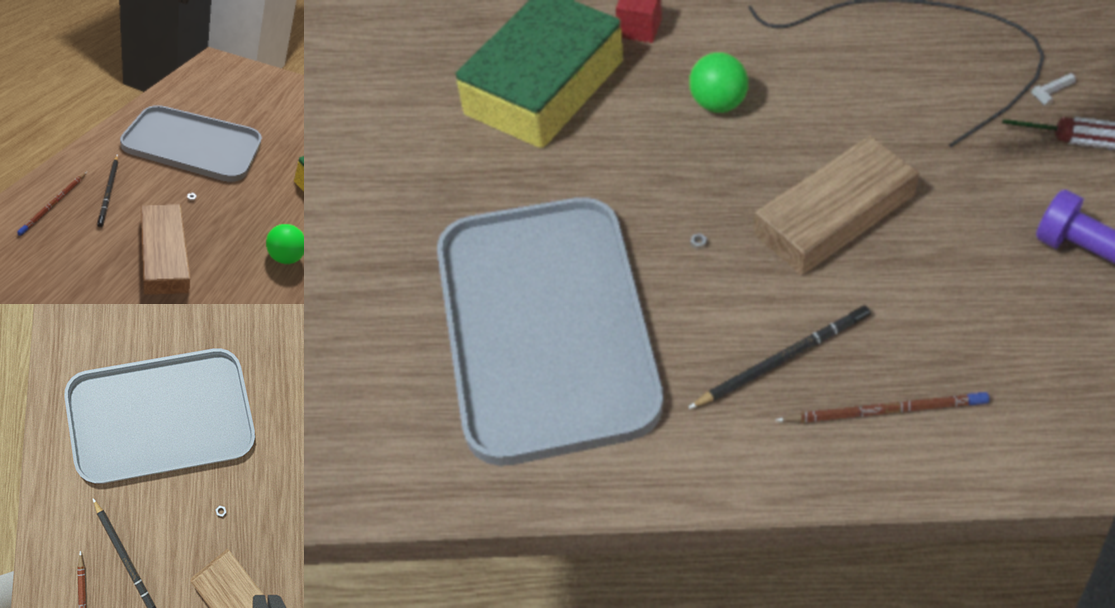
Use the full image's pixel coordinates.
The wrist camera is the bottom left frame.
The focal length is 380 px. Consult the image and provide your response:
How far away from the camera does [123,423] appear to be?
0.41m

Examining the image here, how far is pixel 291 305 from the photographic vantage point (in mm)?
409

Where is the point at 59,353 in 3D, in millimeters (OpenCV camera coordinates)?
(-100, -112, 429)

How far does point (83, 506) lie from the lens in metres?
0.40

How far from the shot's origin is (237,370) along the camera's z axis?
1.308ft

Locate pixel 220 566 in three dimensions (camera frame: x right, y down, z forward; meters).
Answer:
(0.065, 0.105, 0.354)

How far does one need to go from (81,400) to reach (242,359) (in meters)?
0.18

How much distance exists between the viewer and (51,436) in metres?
0.42

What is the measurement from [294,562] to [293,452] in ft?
0.37

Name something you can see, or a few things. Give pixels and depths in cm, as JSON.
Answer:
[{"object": "tray", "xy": [158, 415], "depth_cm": 40.4}, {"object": "pencil", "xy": [124, 556], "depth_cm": 38.2}, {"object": "nut", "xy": [223, 508], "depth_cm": 38.1}]

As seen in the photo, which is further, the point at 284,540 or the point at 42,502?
the point at 42,502

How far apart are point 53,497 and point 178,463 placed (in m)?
0.13

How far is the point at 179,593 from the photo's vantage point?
0.38 meters

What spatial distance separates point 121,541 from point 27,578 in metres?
0.10

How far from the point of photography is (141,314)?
0.43 m

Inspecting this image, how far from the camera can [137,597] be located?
38.2 centimetres
